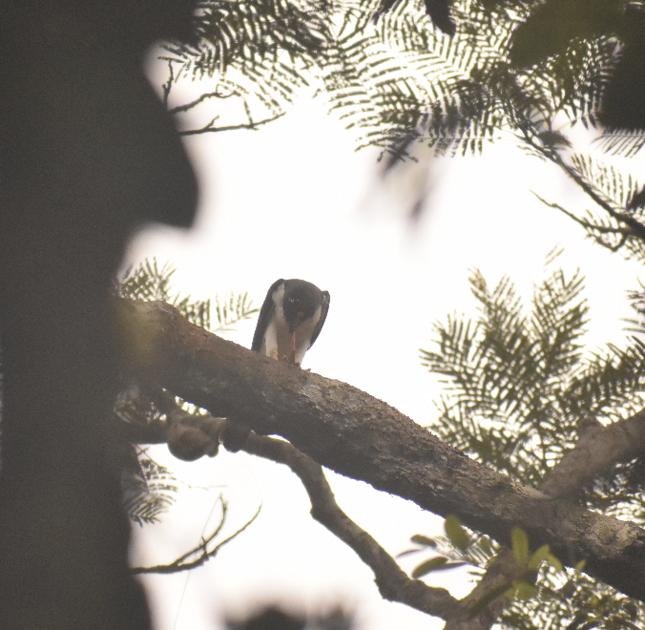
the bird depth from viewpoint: 64.7 inches.
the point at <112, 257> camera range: 27.7 inches.
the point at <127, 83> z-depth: 28.3 inches.
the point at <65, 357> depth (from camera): 28.3 inches.
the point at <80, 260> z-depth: 27.7 inches.
